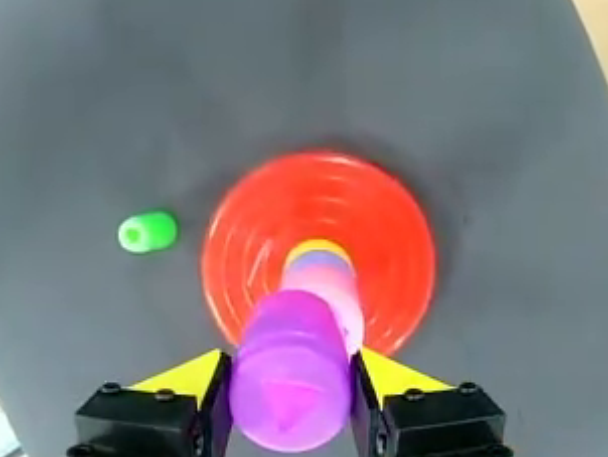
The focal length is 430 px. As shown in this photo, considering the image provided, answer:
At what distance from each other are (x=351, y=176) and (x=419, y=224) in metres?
0.06

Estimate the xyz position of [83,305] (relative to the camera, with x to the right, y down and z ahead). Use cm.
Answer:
(-19.1, 6.9, 33.1)

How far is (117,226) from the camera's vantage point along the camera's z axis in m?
0.33

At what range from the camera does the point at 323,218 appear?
292mm

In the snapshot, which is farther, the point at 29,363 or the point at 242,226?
the point at 29,363

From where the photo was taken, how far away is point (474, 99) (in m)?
0.30

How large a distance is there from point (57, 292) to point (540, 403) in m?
0.44

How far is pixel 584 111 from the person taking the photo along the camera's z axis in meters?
0.30

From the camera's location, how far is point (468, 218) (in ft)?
1.01

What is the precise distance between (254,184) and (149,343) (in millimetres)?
161

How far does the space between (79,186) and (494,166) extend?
0.34m

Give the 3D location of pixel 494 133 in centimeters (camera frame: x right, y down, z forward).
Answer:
(14.8, -7.2, 30.3)

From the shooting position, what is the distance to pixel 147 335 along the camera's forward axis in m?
0.33

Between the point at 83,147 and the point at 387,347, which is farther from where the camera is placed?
the point at 83,147

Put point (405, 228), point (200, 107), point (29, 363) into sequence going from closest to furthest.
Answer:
point (405, 228), point (200, 107), point (29, 363)

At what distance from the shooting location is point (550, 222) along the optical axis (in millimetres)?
304

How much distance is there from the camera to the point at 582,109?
296mm

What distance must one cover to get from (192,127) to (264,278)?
12.9 cm

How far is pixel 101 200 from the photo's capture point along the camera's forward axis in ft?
1.06

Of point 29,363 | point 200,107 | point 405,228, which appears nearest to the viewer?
point 405,228

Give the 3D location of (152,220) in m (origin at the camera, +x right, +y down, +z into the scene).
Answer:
(-0.107, -0.005, 0.288)

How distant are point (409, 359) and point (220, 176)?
0.671 ft

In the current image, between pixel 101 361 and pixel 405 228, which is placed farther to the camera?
pixel 101 361
